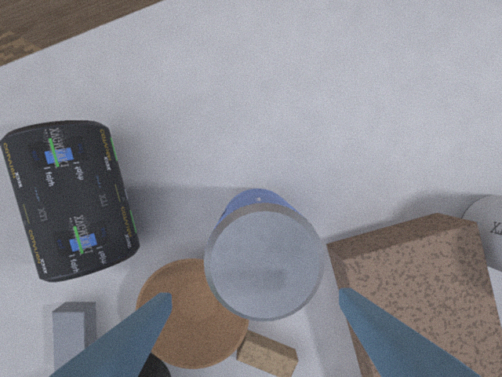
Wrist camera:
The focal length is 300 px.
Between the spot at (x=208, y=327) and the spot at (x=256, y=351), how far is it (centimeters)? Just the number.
4.8
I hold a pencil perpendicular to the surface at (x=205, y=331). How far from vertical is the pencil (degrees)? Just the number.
40
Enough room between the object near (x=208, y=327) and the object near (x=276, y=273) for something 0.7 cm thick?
yes
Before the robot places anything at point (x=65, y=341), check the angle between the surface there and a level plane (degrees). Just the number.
0
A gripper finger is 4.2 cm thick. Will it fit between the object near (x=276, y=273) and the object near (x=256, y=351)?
yes
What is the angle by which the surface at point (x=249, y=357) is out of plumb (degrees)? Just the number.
90
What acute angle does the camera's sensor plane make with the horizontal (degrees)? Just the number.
4
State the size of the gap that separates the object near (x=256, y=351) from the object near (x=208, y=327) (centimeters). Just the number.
0.9
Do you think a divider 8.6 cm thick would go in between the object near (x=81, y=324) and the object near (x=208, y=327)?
no
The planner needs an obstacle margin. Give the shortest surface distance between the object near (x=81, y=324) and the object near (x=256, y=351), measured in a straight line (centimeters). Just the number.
13.4
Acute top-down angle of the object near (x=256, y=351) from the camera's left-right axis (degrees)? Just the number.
23
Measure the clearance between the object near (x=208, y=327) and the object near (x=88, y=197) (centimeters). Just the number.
2.2
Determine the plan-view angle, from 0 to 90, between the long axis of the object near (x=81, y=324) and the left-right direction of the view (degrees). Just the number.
89
